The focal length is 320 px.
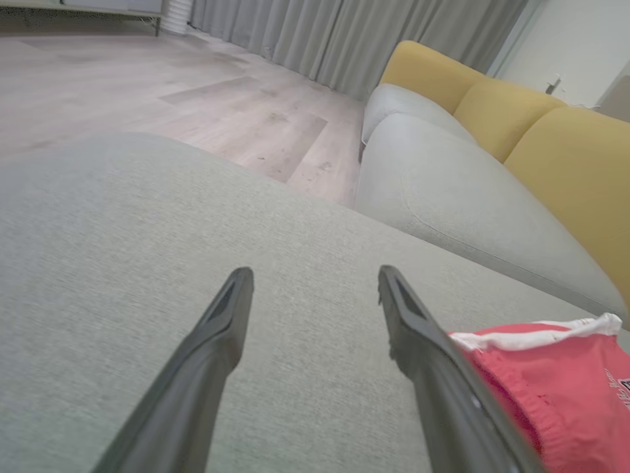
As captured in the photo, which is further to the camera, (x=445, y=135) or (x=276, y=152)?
(x=276, y=152)

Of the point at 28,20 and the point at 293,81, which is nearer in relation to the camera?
the point at 28,20

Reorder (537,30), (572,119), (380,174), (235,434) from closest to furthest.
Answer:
(235,434)
(380,174)
(572,119)
(537,30)

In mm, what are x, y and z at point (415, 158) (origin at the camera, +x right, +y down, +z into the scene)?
(267, -207, 864)

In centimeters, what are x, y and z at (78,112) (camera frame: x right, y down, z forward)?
(-83.8, -44.2, 112.7)

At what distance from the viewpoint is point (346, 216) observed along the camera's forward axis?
40.4 cm

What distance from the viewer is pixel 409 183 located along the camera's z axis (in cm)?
72.0

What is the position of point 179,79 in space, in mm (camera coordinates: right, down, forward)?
(-761, -880, 1820)

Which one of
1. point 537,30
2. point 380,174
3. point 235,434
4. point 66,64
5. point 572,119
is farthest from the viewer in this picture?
point 537,30

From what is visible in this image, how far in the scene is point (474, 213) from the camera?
64.7cm

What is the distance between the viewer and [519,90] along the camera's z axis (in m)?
1.682

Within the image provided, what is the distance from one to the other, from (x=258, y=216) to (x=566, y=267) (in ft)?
2.099

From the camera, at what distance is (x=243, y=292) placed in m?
0.094

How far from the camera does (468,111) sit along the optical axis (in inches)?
87.41

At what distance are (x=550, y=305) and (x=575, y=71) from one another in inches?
81.21

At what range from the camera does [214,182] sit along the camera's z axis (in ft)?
1.159

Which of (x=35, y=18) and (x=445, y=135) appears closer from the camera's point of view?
(x=445, y=135)

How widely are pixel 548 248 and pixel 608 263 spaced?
28.6 centimetres

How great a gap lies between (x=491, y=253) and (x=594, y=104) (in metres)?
1.547

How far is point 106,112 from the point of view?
1.209 meters

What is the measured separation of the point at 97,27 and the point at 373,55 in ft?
7.751

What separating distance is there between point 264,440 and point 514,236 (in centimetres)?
64.8

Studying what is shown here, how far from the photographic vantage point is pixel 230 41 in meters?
3.388
